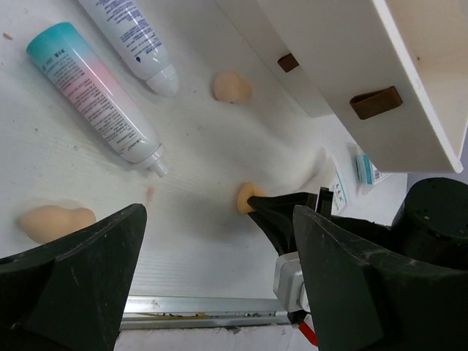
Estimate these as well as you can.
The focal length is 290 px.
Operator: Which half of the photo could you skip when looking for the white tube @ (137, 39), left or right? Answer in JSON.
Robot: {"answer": "right"}
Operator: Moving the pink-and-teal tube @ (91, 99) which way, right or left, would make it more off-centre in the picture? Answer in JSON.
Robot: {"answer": "left"}
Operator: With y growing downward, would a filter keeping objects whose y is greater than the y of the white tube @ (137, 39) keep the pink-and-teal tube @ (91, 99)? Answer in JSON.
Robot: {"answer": "yes"}
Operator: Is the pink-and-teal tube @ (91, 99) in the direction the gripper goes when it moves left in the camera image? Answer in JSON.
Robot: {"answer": "yes"}
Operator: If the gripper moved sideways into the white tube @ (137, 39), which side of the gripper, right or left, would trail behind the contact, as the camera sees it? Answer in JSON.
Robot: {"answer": "right"}
